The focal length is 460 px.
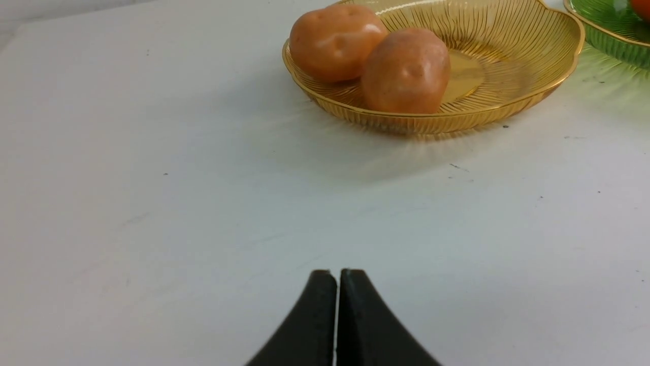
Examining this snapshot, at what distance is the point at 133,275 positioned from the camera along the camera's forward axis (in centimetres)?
29.3

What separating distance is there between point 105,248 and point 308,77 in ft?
0.714

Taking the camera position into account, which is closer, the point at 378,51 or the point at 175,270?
the point at 175,270

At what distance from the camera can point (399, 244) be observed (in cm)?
28.7

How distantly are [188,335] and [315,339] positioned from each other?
0.197m

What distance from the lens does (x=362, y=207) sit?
315 millimetres

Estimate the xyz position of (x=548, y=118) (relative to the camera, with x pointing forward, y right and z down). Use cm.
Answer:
(36.5, 17.5, -5.6)

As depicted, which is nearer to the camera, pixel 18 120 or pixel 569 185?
pixel 569 185

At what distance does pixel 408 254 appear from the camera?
28.0cm

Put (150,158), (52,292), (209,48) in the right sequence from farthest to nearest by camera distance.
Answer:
(209,48), (150,158), (52,292)

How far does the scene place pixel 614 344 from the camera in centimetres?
22.5

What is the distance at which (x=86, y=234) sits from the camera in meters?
0.326

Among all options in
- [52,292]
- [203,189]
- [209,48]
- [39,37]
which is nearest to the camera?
[52,292]

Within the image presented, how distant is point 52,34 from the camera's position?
62.1 cm

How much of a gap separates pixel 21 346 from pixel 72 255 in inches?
2.65

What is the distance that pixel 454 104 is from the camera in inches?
15.26

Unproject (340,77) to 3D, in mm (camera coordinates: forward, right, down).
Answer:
(404, 12, -99)

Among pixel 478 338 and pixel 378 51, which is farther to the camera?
pixel 378 51

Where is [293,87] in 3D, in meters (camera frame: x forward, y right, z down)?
(0.447, -0.033, -0.098)

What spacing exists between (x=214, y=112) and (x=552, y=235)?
0.991 ft

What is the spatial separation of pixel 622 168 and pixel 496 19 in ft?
0.644

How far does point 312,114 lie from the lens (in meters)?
0.408

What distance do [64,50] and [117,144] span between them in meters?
0.258
